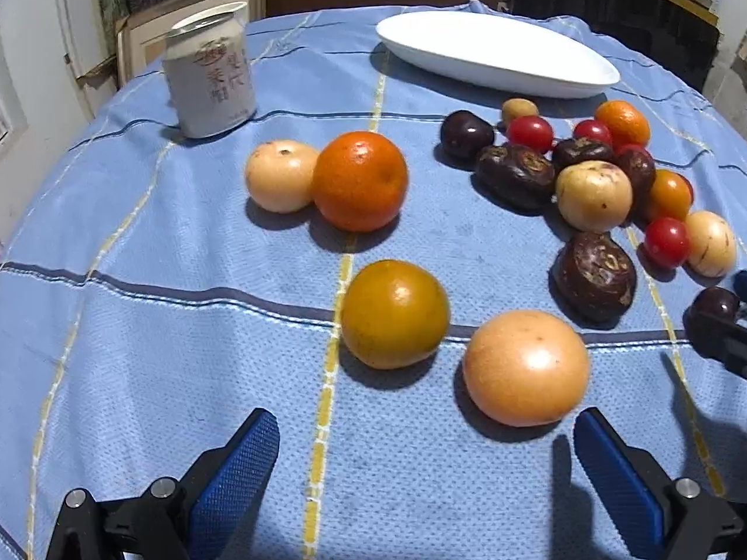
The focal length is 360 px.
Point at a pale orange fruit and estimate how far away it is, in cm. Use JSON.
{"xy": [525, 366], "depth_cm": 10.6}
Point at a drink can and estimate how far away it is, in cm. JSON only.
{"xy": [211, 78], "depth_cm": 17.3}
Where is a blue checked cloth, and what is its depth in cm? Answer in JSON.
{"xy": [155, 336], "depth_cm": 12.9}
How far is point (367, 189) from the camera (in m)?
0.141
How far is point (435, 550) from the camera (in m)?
0.098
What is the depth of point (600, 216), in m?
0.159
